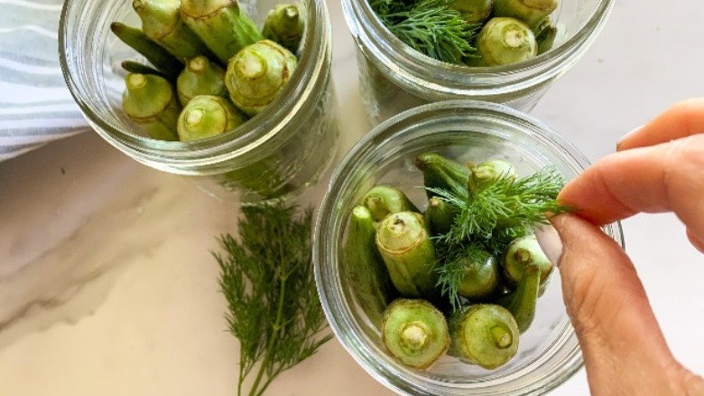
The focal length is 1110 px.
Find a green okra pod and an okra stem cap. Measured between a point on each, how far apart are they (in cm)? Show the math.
Green okra pod: at (366, 266), depth ≈ 34.1 cm
Okra stem cap: at (258, 75), depth ≈ 33.2 cm
Offset in the image plane ≈ 6.6 cm
Depth offset = 34.1 - 33.2 = 0.9 cm
Straight-line distance = sqrt(offset in the image plane^2 + depth offset^2) = sqrt(6.6^2 + 0.9^2) = 6.7 cm
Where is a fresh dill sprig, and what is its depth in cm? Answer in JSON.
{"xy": [494, 221], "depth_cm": 31.8}
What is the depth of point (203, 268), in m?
0.415
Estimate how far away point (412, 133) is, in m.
0.342
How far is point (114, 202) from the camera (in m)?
0.424
